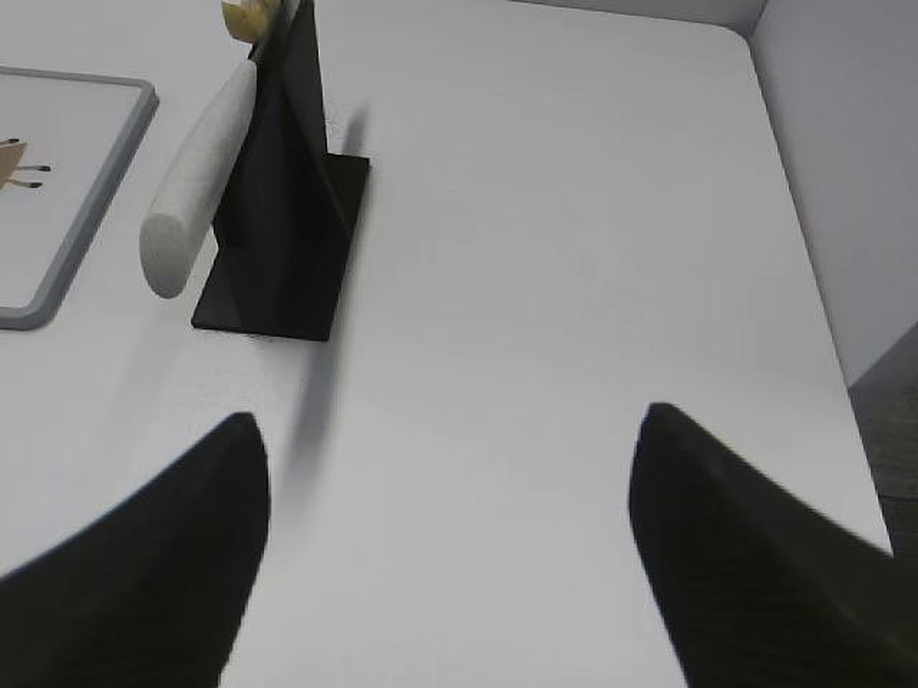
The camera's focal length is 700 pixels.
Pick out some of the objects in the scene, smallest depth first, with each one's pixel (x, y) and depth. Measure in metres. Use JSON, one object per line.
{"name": "white cylindrical object", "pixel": [175, 225], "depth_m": 0.252}
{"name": "black stand", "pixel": [286, 218], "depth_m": 0.391}
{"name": "gray tray", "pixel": [68, 141], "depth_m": 0.474}

